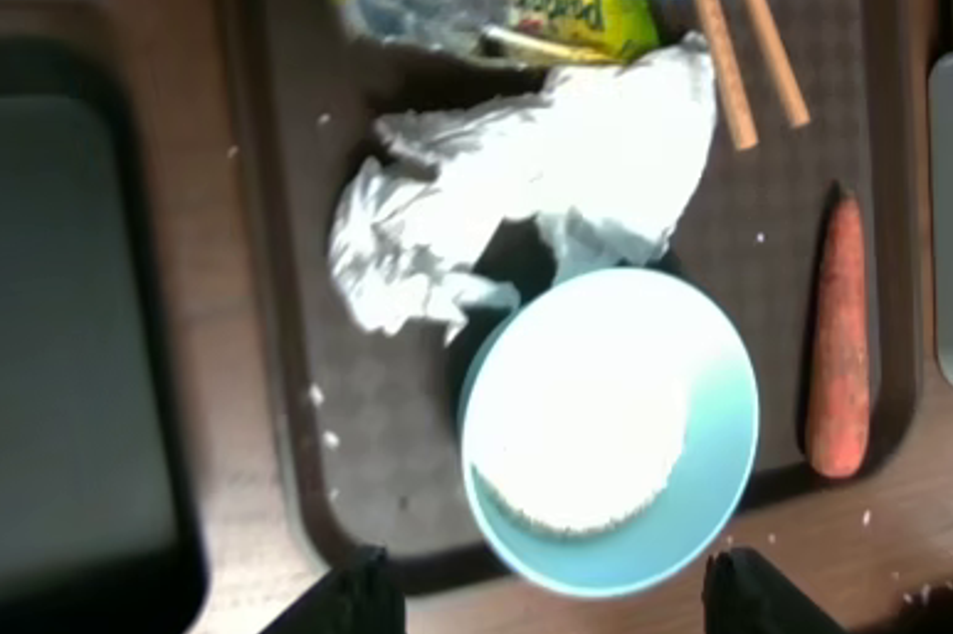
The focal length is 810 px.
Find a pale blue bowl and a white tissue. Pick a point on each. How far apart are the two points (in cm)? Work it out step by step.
Pale blue bowl: pixel (633, 304), depth ≈ 31.3 cm
White tissue: pixel (578, 156), depth ≈ 30.9 cm
Gap in the image plane ≈ 6.1 cm
Depth gap = 31.3 − 30.9 = 0.4 cm
Distance = √(gap in the image plane² + depth gap²) = √(6.1² + 0.4²) = 6.1 cm
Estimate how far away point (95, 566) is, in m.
0.27
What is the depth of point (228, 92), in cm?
27.5
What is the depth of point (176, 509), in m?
0.28
